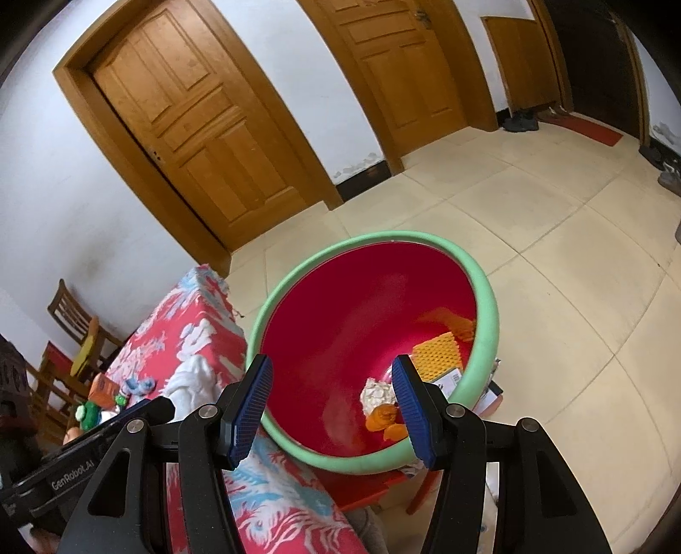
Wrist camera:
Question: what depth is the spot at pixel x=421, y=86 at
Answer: 1.32 meters

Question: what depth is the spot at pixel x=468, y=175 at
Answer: 1.17 meters

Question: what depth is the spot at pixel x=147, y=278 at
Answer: 1.48 meters

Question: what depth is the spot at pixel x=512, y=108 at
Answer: 1.25 meters

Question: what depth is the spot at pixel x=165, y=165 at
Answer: 1.31 meters

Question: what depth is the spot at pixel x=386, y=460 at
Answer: 0.14 meters

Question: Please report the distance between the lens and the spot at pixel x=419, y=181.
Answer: 1.32 meters

